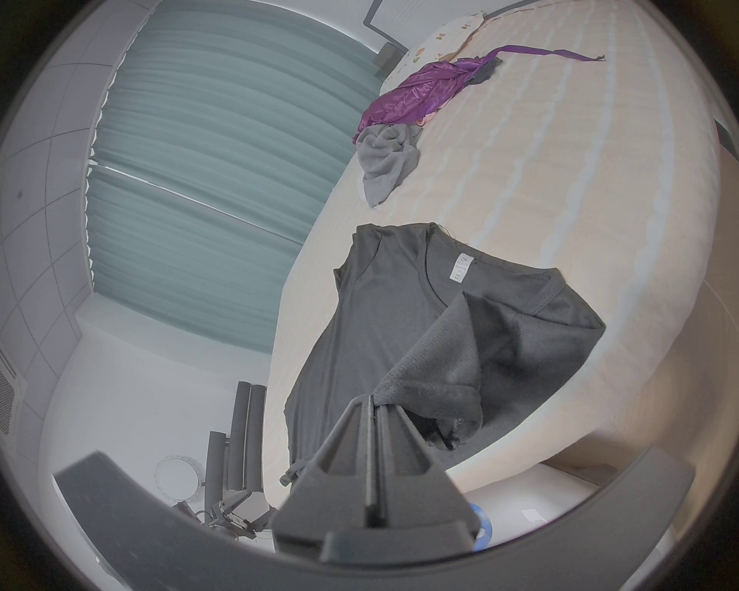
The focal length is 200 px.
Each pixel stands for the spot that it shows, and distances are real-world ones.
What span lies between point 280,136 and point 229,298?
1657mm

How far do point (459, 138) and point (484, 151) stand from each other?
8.6 centimetres

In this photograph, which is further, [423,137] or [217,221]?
[217,221]

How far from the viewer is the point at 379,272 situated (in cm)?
34.1

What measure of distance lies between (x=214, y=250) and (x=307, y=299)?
151.6cm

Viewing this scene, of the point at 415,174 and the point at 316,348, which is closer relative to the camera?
the point at 415,174

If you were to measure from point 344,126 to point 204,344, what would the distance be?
109.50 inches

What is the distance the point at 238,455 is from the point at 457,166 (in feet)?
8.124

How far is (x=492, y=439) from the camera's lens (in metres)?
0.120

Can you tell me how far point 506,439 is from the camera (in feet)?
0.375

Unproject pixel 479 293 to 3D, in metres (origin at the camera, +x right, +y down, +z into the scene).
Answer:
(0.107, -0.002, 0.179)

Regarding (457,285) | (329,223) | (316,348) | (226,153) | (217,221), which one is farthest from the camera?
(217,221)

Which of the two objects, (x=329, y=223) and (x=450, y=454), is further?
(x=329, y=223)

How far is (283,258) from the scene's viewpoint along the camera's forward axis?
5.715 ft

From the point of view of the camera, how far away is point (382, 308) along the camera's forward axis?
301 millimetres

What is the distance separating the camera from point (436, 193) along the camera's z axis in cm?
28.3

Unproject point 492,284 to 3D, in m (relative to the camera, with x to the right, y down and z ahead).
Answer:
(0.116, -0.011, 0.170)

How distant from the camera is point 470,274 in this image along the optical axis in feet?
0.634

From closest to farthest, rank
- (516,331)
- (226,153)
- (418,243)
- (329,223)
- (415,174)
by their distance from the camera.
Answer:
(516,331) → (418,243) → (415,174) → (329,223) → (226,153)

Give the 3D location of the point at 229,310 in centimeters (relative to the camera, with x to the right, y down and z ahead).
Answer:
(-158.1, 16.4, 196.7)

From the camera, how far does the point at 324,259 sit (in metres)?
0.704

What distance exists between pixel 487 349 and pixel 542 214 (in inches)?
5.37

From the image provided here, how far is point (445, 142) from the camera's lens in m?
0.302
